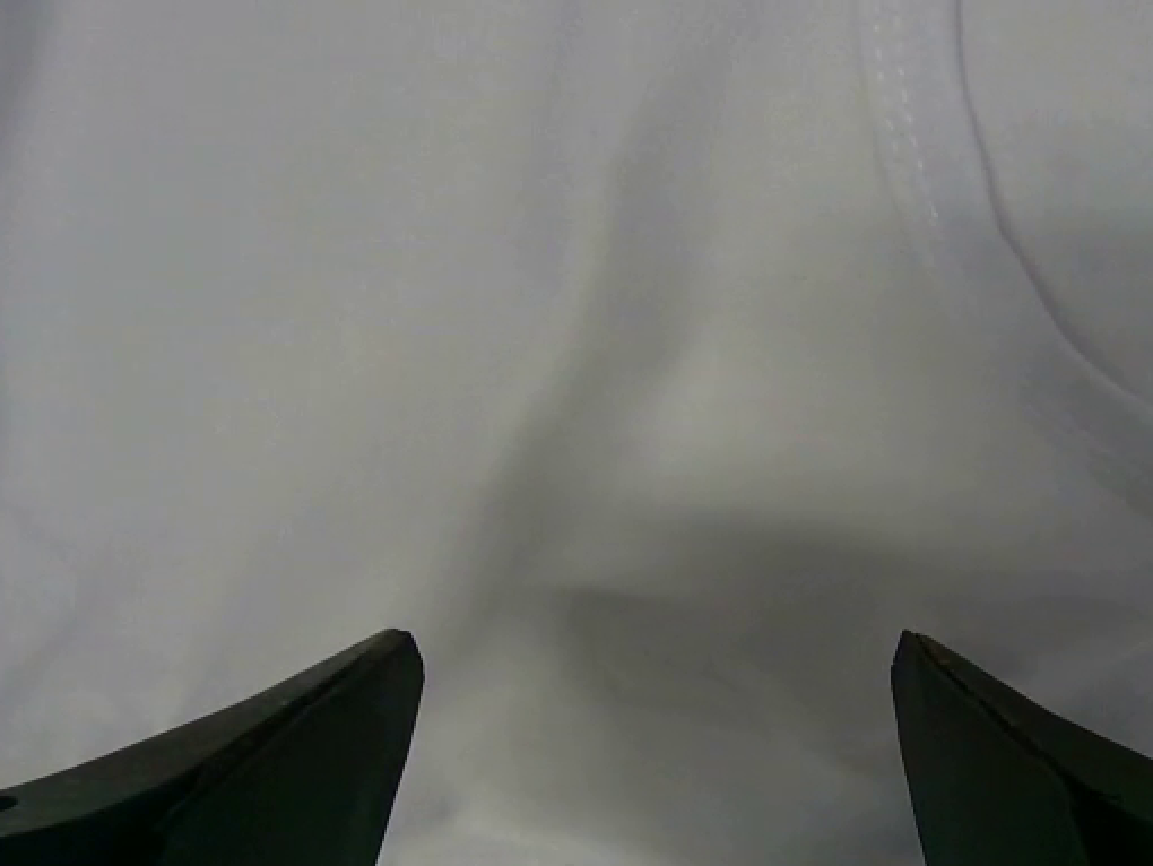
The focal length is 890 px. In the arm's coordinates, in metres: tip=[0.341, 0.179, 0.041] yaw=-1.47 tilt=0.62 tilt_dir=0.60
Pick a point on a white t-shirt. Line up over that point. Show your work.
White t-shirt: at (609, 349)
Where the gripper would land: (708, 593)
Error right in the image ≈ -0.018 m
Error up in the image ≈ 0.046 m
Image right, in the arm's axes = (cos(yaw), sin(yaw)) = (cos(-1.47), sin(-1.47)) = (0.101, -0.995)
Image up, in the arm's axes = (-sin(yaw), cos(yaw)) = (0.995, 0.101)
Move = error right × image right + error up × image up = -0.018 × (0.101, -0.995) + 0.046 × (0.995, 0.101) = (0.044, 0.023) m
Goal = tip + move = (0.341, 0.179) + (0.044, 0.023) = (0.385, 0.202) m
Distance to move = √(0.044² + 0.023²) = 0.050 m
Lined up before the move (within 0.02 m)? 0.050 ≥ 0.02, so no
